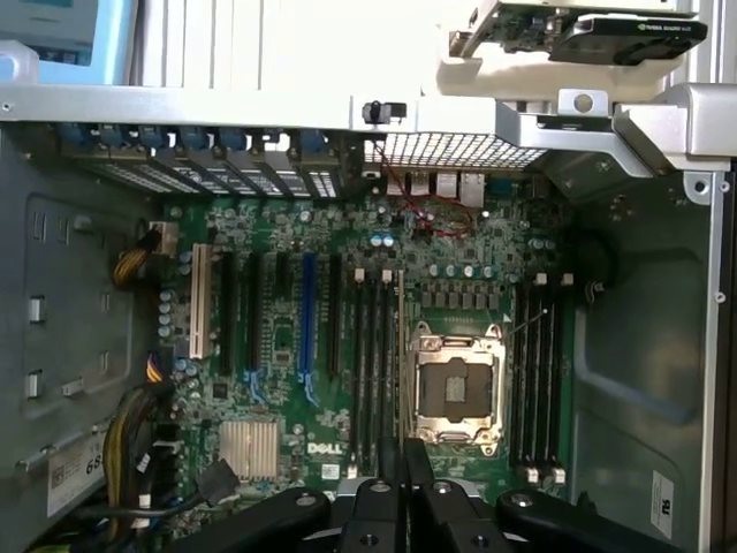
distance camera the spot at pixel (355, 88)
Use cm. 36.9
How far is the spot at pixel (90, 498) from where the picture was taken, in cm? 28.7
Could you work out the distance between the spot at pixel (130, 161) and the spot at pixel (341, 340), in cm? 19.0
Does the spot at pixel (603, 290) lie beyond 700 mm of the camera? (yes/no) No
